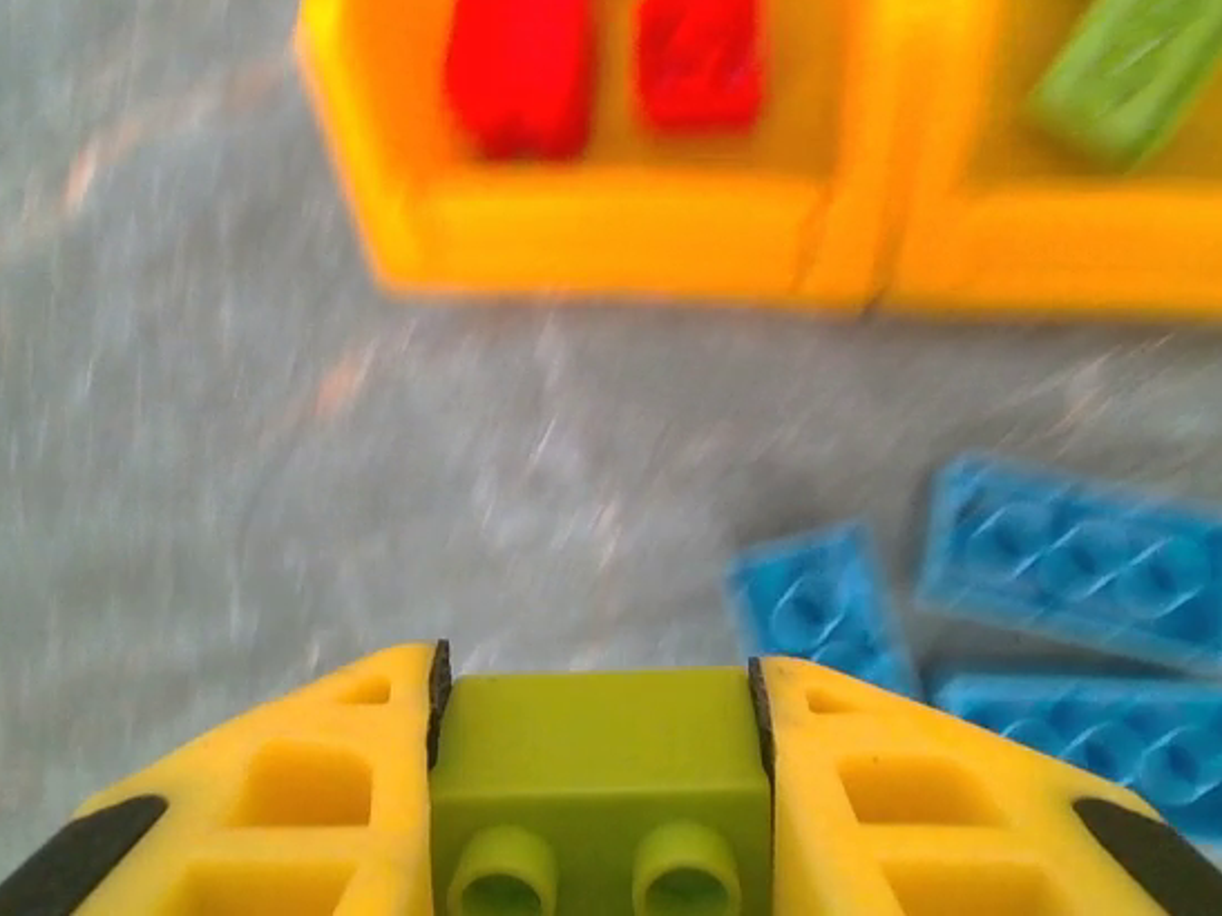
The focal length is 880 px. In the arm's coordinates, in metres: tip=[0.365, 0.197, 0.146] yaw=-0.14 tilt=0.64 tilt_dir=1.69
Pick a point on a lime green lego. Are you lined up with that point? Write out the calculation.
Lime green lego: pixel (602, 794)
Where the gripper would land if lowered vertically: (618, 700)
Gap right in the image ≈ 0.003 m
Gap up in the image ≈ -0.002 m
Image right, in the arm's axes = (cos(yaw), sin(yaw)) = (cos(-0.14), sin(-0.14)) = (0.990, -0.140)
Image up, in the arm's axes = (-sin(yaw), cos(yaw)) = (0.140, 0.990)
Move = gap right · image right + gap up · image up = 0.003 · (0.990, -0.140) + (-0.002) · (0.140, 0.990) = (0.003, -0.002) m
Target = tip + move = (0.365, 0.197) + (0.003, -0.002) = (0.368, 0.195) m
Length of the move = √(0.003² + (-0.002)²) = 0.004 m
Lined up (within 0.02 m)? 0.004 < 0.02, so yes
